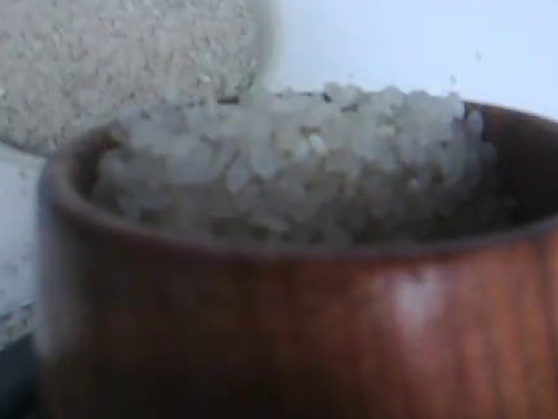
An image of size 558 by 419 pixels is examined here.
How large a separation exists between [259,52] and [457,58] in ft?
0.387

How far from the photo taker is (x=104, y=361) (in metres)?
0.065

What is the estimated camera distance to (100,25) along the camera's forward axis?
0.793 ft

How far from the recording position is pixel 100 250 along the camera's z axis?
63 millimetres

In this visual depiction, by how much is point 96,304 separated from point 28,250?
0.618ft

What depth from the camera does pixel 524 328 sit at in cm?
6.0

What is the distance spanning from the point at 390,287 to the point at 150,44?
20.7 cm

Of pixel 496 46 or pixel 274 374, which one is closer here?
pixel 274 374

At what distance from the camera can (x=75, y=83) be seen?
0.234 meters

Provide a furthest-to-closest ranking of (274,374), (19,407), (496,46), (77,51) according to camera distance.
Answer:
(496,46) → (77,51) → (19,407) → (274,374)

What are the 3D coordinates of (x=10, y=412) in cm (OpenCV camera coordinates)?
(-3.1, 2.3, 7.6)

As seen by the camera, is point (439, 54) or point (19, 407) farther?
point (439, 54)

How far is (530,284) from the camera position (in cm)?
5.9

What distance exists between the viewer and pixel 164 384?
62mm

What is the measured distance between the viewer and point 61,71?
23.5 cm

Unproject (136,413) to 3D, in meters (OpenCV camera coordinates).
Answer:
(-0.014, 0.020, 0.064)

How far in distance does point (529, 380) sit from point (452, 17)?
0.929 feet

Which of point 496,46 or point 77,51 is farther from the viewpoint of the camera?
point 496,46

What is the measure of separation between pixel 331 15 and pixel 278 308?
26.6cm

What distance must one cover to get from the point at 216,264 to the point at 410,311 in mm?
18

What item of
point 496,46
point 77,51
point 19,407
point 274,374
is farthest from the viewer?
point 496,46

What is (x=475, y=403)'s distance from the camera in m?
0.059

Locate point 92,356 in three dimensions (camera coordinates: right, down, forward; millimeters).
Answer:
(-19, 15, 66)
